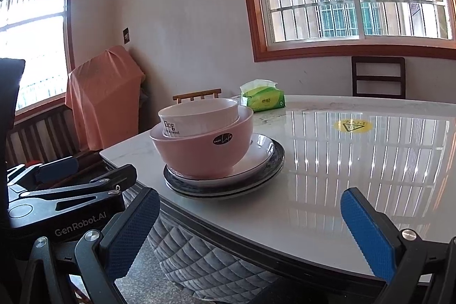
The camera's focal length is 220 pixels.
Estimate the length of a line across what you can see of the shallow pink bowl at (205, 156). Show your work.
Physical span ≈ 12.1 cm
Opposite edges: (161, 156), (251, 136)
Span in pixels = √((251 - 161)² + (156 - 136)²) = 92 px
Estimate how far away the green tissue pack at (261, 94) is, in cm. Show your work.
Physical span ≈ 13.6 cm
Opposite edges: (241, 98), (282, 91)
Span in pixels = √((282 - 241)² + (98 - 91)²) = 42 px
Depth = focal length × physical span / span in pixels = 220 × 13.6 / 42 = 71.2 cm
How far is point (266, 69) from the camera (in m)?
1.511
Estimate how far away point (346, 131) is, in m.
0.449
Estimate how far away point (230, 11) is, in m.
1.496
